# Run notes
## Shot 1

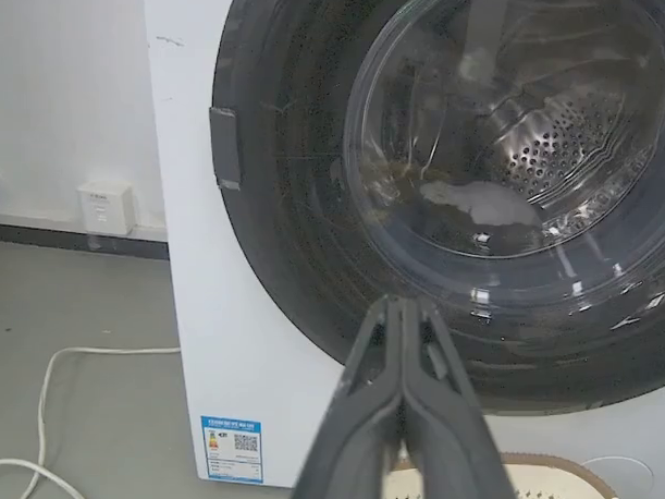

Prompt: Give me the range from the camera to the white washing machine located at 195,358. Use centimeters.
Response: about 57.3 centimeters

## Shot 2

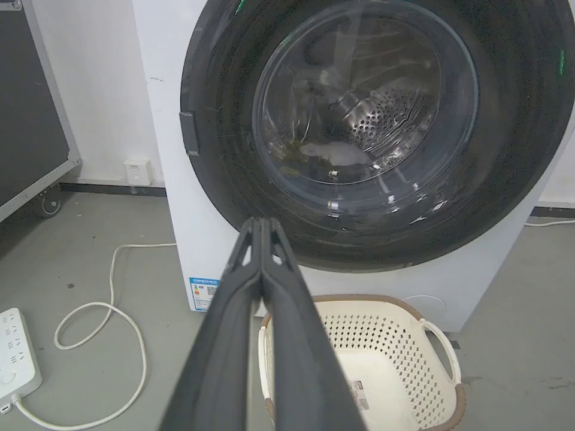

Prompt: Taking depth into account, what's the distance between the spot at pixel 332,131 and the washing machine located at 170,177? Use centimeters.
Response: about 27.6 centimeters

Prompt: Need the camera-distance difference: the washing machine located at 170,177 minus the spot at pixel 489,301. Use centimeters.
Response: about -30.8 centimeters

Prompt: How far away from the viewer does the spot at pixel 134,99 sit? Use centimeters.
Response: about 95.0 centimeters

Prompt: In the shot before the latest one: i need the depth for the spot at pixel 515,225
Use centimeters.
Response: about 48.8 centimeters

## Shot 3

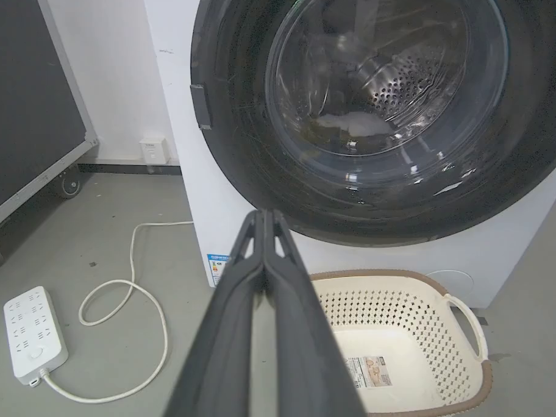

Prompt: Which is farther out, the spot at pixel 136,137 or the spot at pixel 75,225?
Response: the spot at pixel 136,137

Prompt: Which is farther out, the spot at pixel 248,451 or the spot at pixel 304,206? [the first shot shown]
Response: the spot at pixel 248,451

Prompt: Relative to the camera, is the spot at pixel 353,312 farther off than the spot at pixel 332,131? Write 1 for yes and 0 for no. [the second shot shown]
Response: 1

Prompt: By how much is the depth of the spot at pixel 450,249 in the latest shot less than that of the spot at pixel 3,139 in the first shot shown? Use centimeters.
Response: 58.6 centimeters

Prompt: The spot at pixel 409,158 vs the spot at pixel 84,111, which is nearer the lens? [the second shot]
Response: the spot at pixel 409,158

